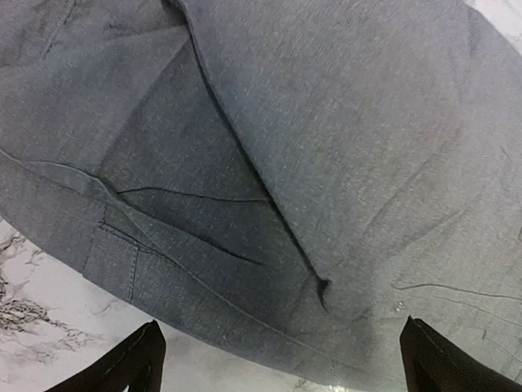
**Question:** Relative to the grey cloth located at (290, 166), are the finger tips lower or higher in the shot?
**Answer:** lower

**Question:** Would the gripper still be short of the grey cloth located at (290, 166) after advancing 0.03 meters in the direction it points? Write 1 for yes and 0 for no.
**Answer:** 1

